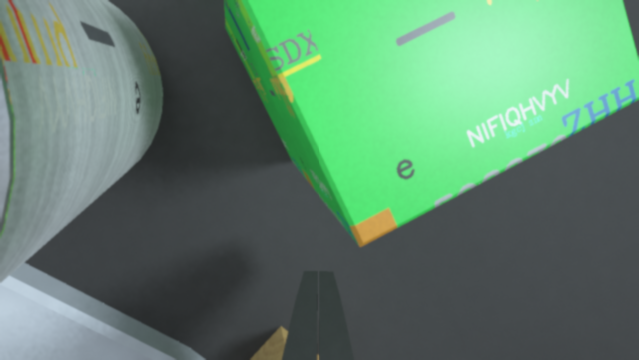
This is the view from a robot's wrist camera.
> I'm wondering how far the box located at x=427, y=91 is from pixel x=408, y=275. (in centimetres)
12.5 centimetres
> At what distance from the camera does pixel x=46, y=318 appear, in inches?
6.5 inches
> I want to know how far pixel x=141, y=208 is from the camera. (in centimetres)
16.7 centimetres
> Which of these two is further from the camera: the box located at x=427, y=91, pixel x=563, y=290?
pixel x=563, y=290
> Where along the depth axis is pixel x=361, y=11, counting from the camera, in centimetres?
7.5 centimetres
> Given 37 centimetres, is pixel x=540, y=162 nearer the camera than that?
yes
